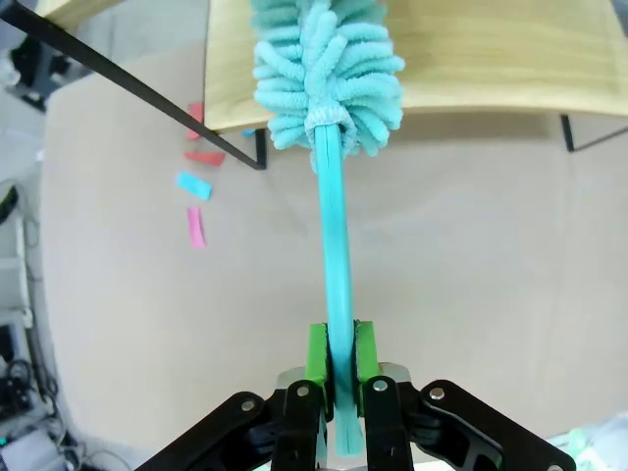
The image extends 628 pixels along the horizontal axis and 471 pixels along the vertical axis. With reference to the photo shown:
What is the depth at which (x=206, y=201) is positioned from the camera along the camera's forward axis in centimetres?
42.7

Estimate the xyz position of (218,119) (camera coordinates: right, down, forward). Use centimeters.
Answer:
(-7.7, -9.5, 25.7)

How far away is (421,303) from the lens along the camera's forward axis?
397 mm

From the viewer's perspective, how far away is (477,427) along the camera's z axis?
0.263 feet

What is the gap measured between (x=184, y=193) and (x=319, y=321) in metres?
0.23

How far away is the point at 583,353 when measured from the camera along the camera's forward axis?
1.212 feet

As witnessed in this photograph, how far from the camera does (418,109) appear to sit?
24.1cm

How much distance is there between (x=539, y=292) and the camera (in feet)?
1.24

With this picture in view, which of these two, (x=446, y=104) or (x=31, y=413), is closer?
(x=446, y=104)

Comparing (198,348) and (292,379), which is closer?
(292,379)

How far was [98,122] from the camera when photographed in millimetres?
450

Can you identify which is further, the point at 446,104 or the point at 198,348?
the point at 198,348

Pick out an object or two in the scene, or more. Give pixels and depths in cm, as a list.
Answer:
- teal chenille duster (329,79): 12.1 cm

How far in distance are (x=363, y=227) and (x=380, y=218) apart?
0.85 inches

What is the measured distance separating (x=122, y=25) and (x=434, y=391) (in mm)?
1981

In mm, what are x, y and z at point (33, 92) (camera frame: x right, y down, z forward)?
(-1246, -653, 1096)

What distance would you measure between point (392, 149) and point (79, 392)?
0.61 metres

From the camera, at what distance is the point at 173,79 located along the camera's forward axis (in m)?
0.43
